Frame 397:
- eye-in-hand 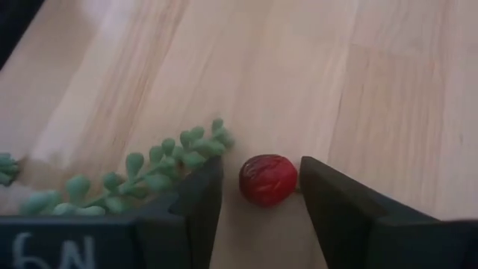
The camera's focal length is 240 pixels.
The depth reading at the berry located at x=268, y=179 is 0.091m.
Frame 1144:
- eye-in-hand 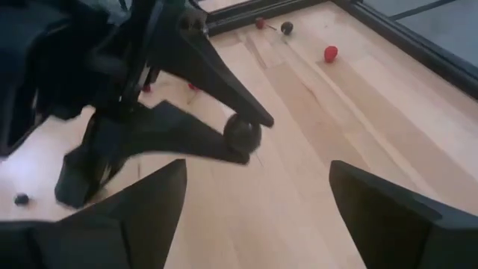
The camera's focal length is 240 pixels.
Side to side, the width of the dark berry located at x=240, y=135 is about 0.023m.
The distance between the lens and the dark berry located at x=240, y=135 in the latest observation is 0.149m.
